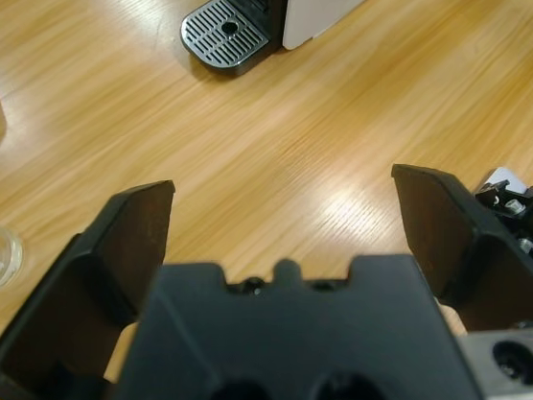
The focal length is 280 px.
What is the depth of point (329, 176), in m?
0.319
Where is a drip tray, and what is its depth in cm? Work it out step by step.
Location: (218, 35)
Endpoints: (194, 10), (250, 66)
Size in pixels = √((250 − 194)² + (66 − 10)²) = 79 px
Actual size ≈ 8.6 cm
Distance from the camera = focal length × actual size / size in pixels = 280 × 8.6 / 79 = 30.5 cm
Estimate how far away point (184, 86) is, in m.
0.324
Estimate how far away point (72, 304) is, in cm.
7.3
